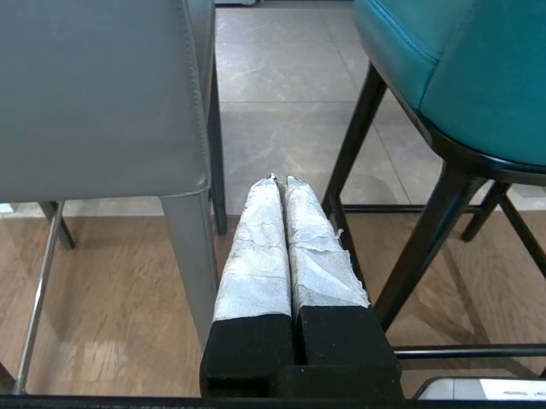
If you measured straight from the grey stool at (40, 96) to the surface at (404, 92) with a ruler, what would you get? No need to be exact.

It's about 0.34 meters.

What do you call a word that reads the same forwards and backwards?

It is called a palindrome.

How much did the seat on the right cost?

I can't tell its price from a photo.

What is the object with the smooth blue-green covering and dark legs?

It is a chair or stool with an upholstered seat.

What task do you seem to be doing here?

Possibly moving near or between seats

